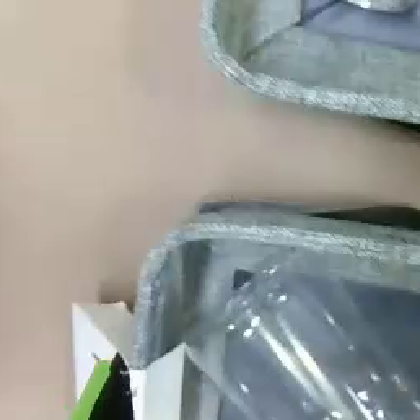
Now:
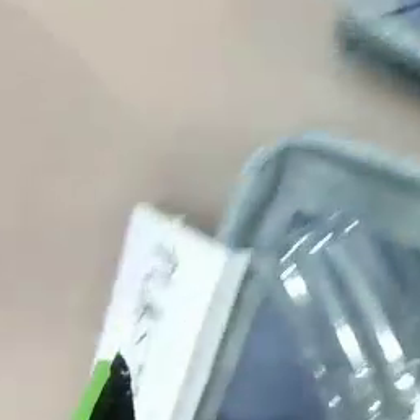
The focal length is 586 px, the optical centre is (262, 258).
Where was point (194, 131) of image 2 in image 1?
[115, 204]
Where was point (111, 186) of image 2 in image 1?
[50, 276]
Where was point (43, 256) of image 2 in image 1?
[7, 355]
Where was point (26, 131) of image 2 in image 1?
out of view
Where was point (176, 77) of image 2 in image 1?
[84, 151]
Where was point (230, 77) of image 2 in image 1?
[137, 138]
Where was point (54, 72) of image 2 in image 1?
out of view
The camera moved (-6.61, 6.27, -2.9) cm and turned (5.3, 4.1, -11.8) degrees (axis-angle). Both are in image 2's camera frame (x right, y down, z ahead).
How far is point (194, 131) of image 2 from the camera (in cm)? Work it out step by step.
In image 1: (115, 204)
Lens distortion: small
Corrected for the turn = (115, 204) rotated by (-5.3, -4.1, 11.8) degrees = (80, 224)
Shift in x = 80 - 194 = -114 px
Pixels from centre = 80 - 262 = -182 px
Depth = (focal length * move right - pixels from centre * move ahead) / shift = (586 * (-6.61) - (-182) * (-2.9)) / (-114) = (-3873.46 - 527.8) / (-114) = -4401.26 / (-114) = 38.6 cm
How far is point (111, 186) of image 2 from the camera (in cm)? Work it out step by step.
In image 1: (50, 276)
Lens distortion: too large to triangulate
Estimated depth: about 38.5 cm
